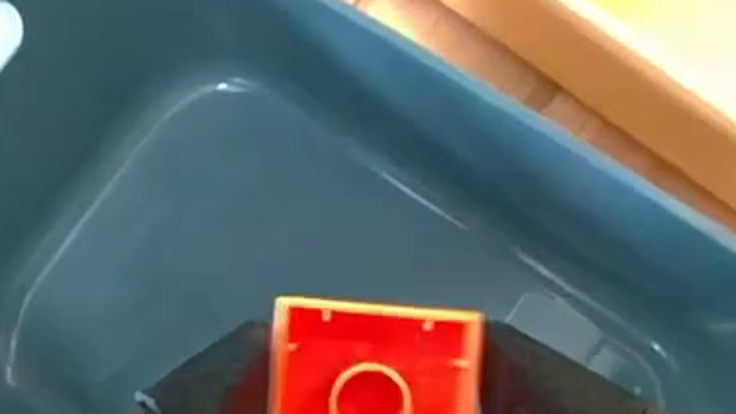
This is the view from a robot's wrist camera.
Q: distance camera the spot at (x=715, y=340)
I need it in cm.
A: It's about 16.0 centimeters away.
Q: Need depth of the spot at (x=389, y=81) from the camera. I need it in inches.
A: It's about 6.3 inches away.
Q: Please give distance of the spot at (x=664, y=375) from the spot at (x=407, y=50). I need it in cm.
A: Around 10.7 centimeters, point to point.
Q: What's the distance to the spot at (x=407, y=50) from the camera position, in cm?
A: It's roughly 14.6 centimeters from the lens.
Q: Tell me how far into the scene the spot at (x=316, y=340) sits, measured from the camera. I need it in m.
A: Roughly 0.102 meters.
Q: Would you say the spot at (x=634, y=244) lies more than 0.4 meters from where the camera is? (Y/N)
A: N
